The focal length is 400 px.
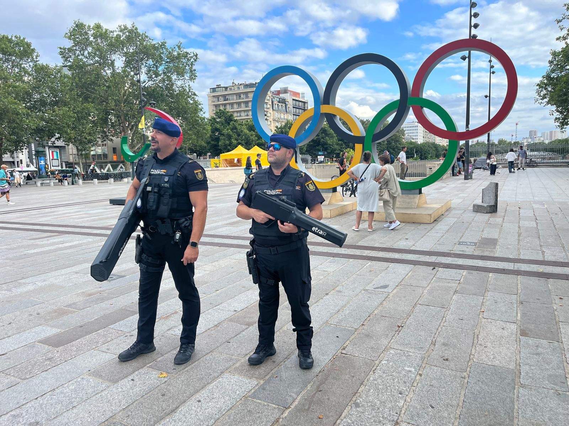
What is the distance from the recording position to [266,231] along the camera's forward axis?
307 centimetres

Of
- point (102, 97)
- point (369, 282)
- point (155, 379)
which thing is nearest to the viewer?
point (155, 379)

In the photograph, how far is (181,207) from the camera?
3.21m

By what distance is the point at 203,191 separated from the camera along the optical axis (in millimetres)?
3215

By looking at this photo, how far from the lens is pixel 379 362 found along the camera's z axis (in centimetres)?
318

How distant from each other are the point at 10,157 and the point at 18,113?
132ft

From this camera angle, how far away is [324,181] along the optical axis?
1146 centimetres

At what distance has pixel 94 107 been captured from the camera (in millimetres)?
38750

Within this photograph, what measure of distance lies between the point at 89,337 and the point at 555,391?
3.84m

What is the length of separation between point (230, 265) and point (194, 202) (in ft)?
10.1

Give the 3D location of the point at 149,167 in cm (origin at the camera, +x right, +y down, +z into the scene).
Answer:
(-110, -37, 327)

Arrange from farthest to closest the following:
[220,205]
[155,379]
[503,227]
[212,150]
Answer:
[212,150]
[220,205]
[503,227]
[155,379]

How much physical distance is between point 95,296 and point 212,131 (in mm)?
62479

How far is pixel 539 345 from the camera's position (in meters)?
3.40

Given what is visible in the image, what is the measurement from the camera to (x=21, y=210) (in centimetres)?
1417

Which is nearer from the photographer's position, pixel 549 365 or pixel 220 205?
pixel 549 365

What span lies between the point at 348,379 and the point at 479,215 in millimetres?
8371

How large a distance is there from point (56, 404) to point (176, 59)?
142 feet

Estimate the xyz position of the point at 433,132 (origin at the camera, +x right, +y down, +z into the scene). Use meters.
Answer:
(3.59, -1.93, 9.62)

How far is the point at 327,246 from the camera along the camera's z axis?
23.7 ft

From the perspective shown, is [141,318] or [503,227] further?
[503,227]

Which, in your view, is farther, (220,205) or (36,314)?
(220,205)

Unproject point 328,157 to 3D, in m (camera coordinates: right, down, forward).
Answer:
(8.75, -11.09, 79.56)
